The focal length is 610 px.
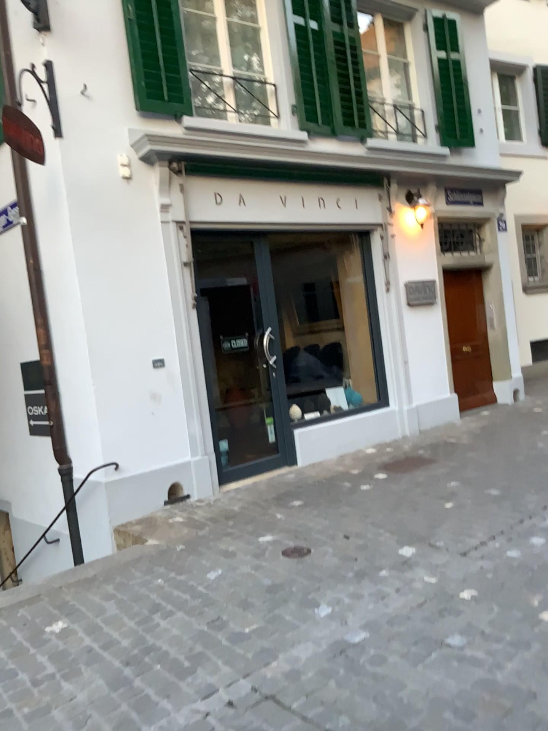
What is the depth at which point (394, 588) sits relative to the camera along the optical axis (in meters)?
3.19

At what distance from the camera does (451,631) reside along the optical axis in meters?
2.67

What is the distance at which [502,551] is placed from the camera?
3457 millimetres

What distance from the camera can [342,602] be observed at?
310 centimetres

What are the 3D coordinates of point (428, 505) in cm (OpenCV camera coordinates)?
(113, 107, 442)

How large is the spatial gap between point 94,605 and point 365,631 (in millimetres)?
1516

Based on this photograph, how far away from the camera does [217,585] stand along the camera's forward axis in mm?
3457

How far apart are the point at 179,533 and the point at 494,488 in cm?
236

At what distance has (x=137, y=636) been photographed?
297cm

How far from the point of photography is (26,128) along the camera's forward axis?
416 cm

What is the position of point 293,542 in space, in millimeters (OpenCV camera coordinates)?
(139, 1214, 4000)

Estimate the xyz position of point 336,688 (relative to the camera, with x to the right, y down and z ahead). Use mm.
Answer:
(250, 1290, 2379)

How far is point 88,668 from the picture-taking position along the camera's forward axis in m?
2.74

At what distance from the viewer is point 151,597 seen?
3.39 meters
